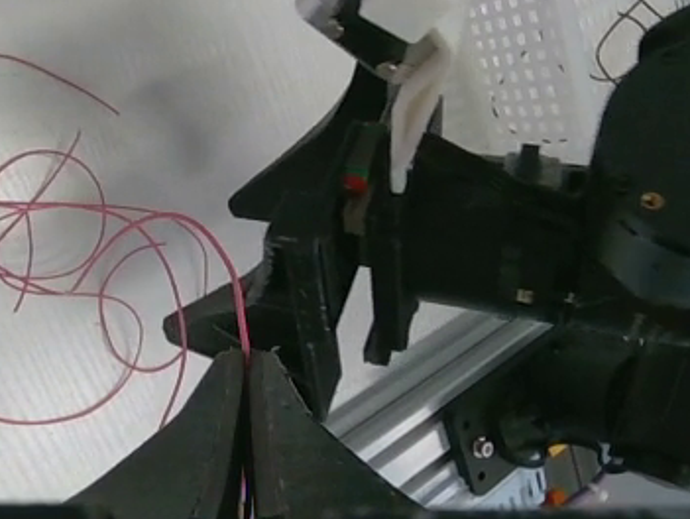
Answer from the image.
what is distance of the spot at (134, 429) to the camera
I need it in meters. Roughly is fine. Its depth is about 0.38 meters.
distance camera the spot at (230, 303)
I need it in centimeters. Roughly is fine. 29 centimeters, roughly.
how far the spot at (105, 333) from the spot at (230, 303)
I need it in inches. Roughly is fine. approx 4 inches
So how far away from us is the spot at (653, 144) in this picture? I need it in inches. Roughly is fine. 8 inches from the camera.
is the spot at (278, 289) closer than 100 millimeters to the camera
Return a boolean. false
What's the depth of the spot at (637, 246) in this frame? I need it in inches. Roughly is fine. Approximately 8 inches.
